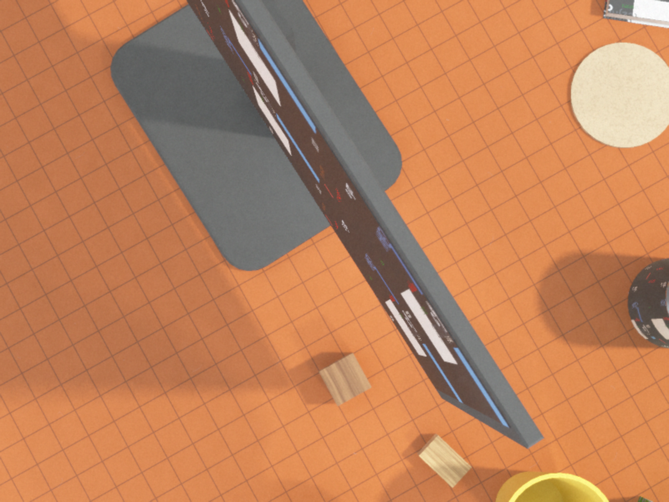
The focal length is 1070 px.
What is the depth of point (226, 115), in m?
0.89
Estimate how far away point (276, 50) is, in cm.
43.2
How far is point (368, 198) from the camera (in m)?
0.43
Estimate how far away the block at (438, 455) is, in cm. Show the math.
True size ≈ 3.9 cm
Edges: (426, 444), (462, 477)
Apparent size = √((462 - 426)² + (477 - 444)²) = 49 px
Depth = focal length · true size / apparent size = 1070 · 3.9 / 49 = 85.2 cm
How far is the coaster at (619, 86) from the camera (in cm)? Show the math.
True size ≈ 8.8 cm
Edges: (619, 43), (619, 147)
Apparent size = 147 - 43 = 104 px
Depth = focal length · true size / apparent size = 1070 · 8.8 / 104 = 90.5 cm
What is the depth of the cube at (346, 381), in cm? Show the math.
True size ≈ 3.1 cm
Edges: (335, 361), (354, 396)
Apparent size = √((354 - 335)² + (396 - 361)²) = 40 px
Depth = focal length · true size / apparent size = 1070 · 3.1 / 40 = 82.9 cm
